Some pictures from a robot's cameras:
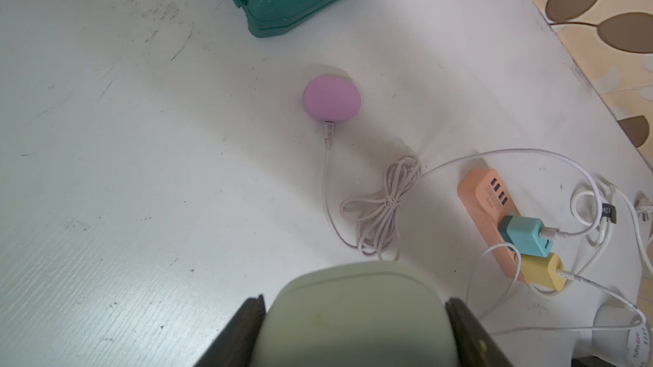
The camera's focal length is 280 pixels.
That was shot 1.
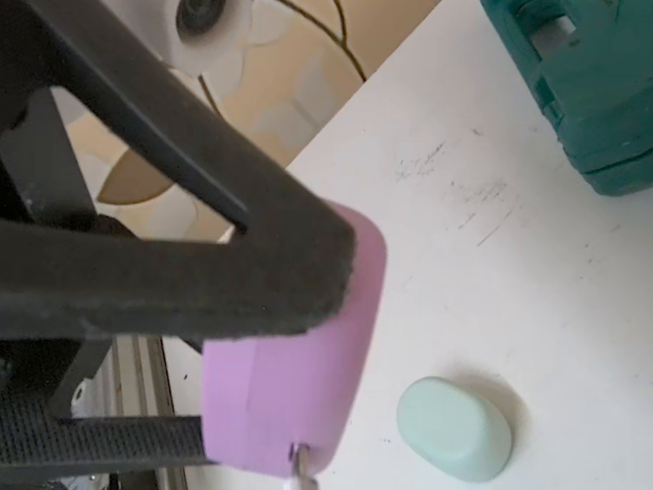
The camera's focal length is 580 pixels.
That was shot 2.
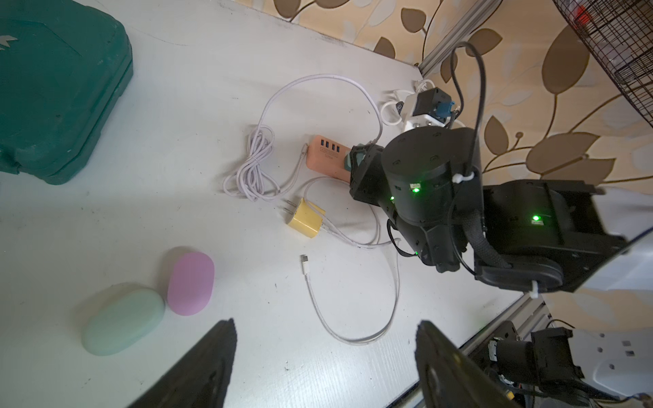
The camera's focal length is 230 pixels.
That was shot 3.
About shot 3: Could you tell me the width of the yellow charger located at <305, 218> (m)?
0.041 meters
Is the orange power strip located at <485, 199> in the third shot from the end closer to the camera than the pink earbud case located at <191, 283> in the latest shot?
no
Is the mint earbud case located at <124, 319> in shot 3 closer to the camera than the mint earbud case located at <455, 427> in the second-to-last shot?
yes
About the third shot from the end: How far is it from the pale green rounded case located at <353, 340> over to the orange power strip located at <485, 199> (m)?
0.334 meters
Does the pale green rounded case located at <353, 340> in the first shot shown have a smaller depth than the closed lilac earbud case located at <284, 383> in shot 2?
yes
